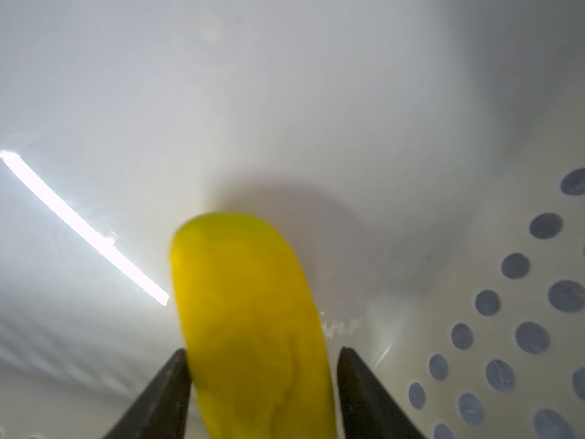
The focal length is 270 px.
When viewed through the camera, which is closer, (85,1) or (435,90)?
(85,1)

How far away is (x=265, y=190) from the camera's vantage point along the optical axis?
0.304 ft

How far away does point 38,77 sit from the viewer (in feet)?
0.227

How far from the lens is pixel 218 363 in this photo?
0.081 meters

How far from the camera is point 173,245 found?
8.9 cm

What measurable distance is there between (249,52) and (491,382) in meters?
0.119

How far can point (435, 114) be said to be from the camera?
0.092 meters

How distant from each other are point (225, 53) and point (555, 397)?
0.125 metres

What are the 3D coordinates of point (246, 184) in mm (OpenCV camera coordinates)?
(-16, -11, 91)

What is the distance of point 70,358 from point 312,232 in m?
0.112

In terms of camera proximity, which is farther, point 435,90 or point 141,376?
point 141,376

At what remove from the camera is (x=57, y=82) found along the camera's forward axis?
7.1 cm

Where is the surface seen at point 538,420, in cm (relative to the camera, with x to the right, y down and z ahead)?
(6.5, 5.0, 8.1)

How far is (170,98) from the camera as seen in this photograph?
0.254ft

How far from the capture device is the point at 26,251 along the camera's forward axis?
0.085 meters

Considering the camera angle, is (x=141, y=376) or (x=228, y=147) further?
(x=141, y=376)

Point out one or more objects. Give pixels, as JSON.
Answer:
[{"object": "yellow mango", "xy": [250, 312]}]

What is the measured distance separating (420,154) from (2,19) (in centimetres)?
13.0
